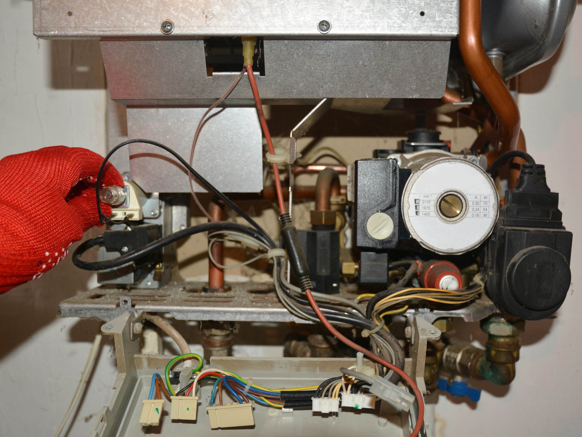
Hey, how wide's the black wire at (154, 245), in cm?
about 0.8 centimeters
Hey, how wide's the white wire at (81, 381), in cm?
about 0.6 centimeters
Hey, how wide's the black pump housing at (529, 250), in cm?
about 6.7 centimeters
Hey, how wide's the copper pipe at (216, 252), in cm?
about 1.3 centimeters
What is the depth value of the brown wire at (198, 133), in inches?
about 16.6 inches
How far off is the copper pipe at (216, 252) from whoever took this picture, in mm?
about 473 millimeters
